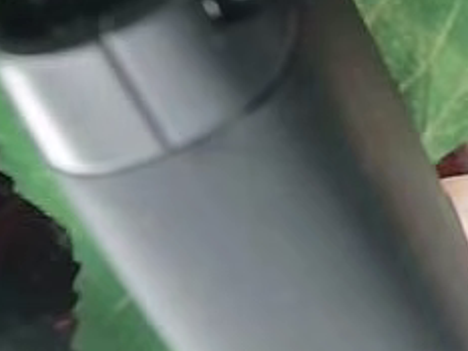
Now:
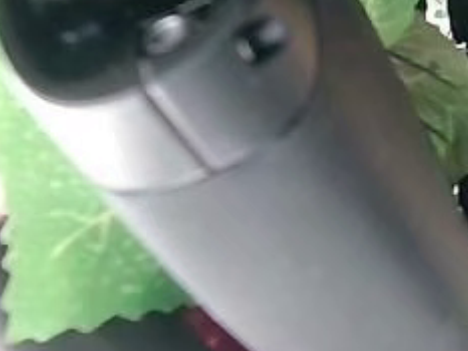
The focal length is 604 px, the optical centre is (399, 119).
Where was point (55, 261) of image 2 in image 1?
moved
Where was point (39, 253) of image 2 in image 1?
moved
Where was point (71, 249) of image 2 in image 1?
moved
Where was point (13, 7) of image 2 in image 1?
on the gripper
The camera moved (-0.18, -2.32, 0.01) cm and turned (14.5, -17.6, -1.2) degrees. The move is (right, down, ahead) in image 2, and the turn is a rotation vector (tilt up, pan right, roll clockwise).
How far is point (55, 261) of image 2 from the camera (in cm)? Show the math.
In image 1: it moved, so can't triangulate
Depth by eye ~ 7.5 cm
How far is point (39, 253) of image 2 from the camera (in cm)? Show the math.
In image 1: it moved, so can't triangulate
Depth by eye ~ 7.5 cm
